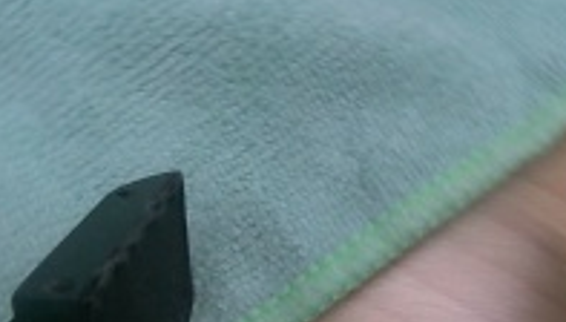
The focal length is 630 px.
| depth at the point at [524, 35] (m) | 0.13 |
| depth at the point at [400, 288] (m) | 0.11 |
| depth at the point at [12, 119] (m) | 0.11 |
| depth at the point at [466, 159] (m) | 0.12 |
